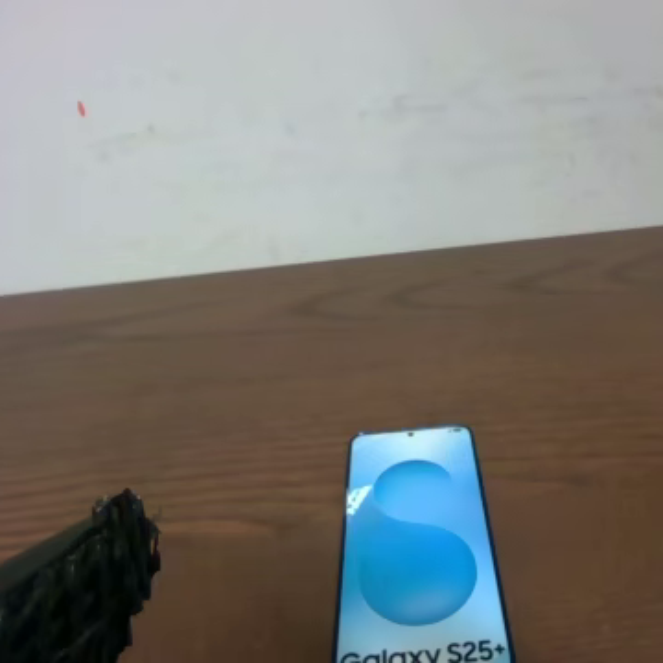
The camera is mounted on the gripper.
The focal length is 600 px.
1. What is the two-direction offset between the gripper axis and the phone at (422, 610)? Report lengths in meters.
0.001 to the right, 0.151 down
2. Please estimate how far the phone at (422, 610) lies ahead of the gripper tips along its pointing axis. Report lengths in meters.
0.109
